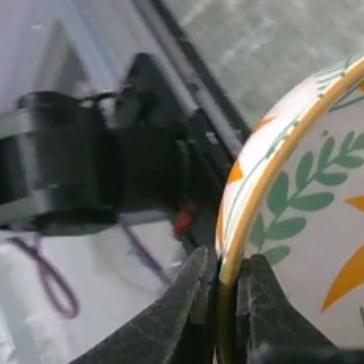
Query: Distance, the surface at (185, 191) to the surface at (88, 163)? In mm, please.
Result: 95 mm
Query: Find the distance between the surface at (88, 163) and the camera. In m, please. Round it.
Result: 0.39 m
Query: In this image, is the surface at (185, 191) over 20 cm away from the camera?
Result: yes
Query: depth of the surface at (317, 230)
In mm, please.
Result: 170 mm
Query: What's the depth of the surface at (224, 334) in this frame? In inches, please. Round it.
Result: 4 in
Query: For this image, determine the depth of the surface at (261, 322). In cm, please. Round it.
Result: 10 cm
